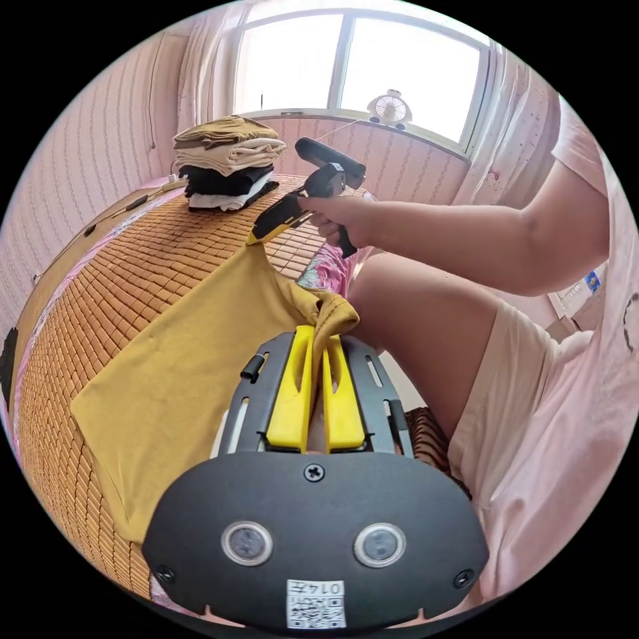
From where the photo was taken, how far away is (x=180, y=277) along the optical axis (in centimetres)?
31.7

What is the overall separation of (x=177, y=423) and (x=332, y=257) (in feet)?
1.366

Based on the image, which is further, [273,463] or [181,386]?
[181,386]

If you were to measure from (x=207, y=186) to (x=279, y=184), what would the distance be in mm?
336

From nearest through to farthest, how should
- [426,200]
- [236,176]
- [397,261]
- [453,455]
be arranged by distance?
[453,455], [397,261], [236,176], [426,200]

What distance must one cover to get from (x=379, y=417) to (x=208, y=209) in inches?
29.16

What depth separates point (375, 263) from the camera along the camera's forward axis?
1.040ft

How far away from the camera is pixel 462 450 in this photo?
17.3 centimetres

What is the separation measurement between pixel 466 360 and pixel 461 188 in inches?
53.22

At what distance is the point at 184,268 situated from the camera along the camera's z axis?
1.089 feet

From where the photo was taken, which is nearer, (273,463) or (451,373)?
(273,463)

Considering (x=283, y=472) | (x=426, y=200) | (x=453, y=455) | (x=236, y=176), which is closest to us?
(x=283, y=472)

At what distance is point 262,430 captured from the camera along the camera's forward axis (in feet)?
0.198

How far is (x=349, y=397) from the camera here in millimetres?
76

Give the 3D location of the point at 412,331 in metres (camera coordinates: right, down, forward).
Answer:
(0.130, 0.008, 0.253)

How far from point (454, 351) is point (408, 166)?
137.1 centimetres

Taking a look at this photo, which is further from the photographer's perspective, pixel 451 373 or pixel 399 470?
pixel 451 373

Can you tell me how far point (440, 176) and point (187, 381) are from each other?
1.600m

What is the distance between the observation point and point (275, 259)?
372 millimetres

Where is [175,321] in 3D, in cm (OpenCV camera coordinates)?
(-22.0, -0.7, 23.0)

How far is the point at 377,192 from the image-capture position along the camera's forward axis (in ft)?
3.780

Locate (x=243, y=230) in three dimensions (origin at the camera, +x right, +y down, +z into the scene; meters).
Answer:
(-0.207, -0.248, 0.429)

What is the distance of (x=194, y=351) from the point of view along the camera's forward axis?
223 mm
